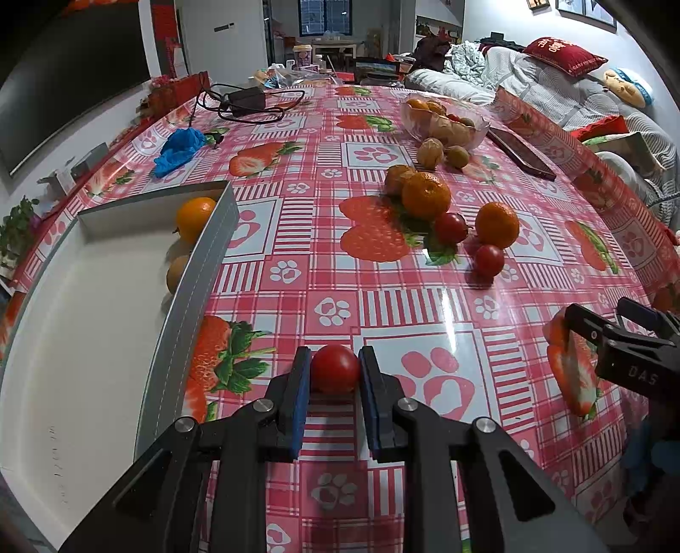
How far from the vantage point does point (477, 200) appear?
21.0cm

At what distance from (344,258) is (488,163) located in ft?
0.85

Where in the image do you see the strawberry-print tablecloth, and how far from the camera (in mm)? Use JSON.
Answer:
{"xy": [425, 306], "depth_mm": 144}

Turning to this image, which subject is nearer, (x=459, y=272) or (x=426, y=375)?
(x=426, y=375)

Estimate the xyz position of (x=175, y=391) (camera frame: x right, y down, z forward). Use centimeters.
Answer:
(-7.6, 4.9, 10.3)

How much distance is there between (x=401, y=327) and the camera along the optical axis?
0.14m

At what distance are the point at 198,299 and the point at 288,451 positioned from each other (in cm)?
10.1

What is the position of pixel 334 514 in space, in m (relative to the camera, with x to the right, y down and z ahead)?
(0.000, 0.097, 0.082)

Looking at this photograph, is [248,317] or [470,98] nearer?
[248,317]

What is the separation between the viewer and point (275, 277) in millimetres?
157

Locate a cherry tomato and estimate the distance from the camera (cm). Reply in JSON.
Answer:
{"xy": [335, 368], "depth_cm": 10.3}

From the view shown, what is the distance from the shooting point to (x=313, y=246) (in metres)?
0.17

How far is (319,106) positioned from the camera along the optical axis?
15.04 inches

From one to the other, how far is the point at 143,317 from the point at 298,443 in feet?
0.45

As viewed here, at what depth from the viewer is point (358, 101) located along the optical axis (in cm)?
40.5

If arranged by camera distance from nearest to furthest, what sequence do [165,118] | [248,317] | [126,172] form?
[248,317] < [126,172] < [165,118]

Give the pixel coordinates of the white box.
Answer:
(85, 323)

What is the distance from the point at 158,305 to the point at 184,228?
55 millimetres

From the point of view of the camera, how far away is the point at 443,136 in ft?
0.82

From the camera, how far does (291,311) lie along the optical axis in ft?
0.47

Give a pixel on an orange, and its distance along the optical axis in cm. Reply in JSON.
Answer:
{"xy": [194, 216], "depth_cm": 15.3}
